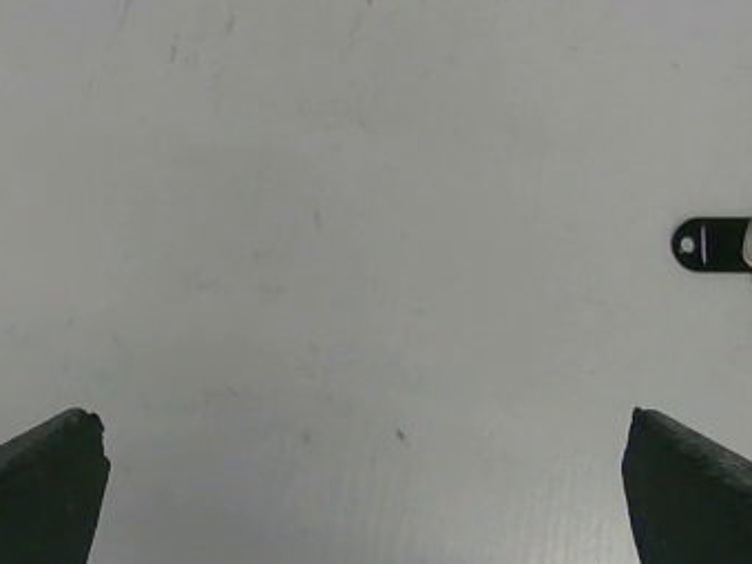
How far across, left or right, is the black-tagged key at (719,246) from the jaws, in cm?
right 13.4
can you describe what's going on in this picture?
the camera looks down at a mostly bare, pale grey surface with a few scuffs and dark specks. two dark gripper fingers poke in from the lower corners, and a small black item with a rounded end is partly cut off at the right edge.
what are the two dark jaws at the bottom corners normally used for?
gripping and picking things up
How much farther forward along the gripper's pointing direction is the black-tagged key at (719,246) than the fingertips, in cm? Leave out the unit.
15.5
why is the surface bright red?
it's not red, the surface is a pale grey.
